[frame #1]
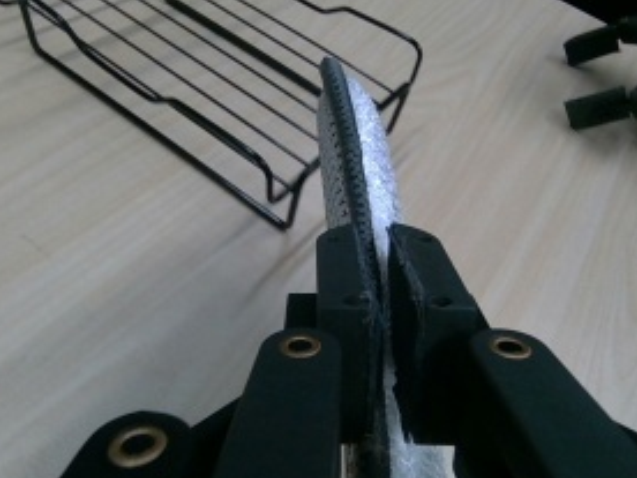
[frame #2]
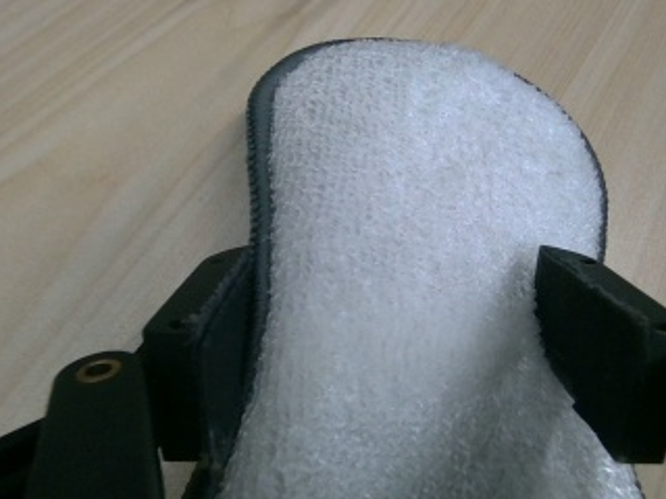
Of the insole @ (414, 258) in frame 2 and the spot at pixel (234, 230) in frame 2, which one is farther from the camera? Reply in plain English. The spot at pixel (234, 230) in frame 2, I'd say.
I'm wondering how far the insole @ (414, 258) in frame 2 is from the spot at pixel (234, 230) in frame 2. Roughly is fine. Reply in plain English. 51 mm
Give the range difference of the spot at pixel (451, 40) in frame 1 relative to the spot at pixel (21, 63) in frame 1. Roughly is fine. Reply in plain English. Roughly 126 mm.
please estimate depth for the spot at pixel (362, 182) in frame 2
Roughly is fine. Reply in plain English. I'd say 100 mm.
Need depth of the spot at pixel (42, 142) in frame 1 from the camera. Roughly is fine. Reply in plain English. I'd estimate 264 mm.
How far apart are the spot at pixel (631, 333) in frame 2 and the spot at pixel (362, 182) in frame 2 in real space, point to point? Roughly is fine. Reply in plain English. My estimate is 58 mm.
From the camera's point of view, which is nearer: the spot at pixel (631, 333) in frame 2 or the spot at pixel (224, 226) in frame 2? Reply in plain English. The spot at pixel (631, 333) in frame 2.
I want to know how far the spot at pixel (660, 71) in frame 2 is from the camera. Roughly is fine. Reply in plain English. Estimated at 157 mm.
